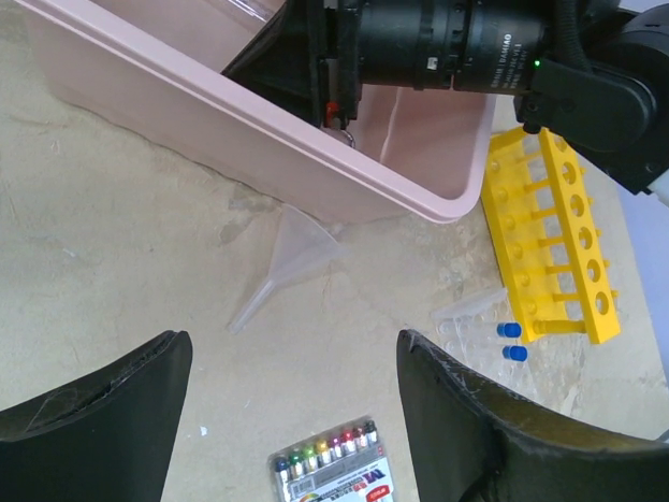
Which side, right or left, should the arm veer to avoid clipping the pink organizer located at <133, 54>?
Answer:
Right
In a selfie-style mirrored version of this photo, is the pink organizer located at <133, 54> on the right side?
Answer:
Yes
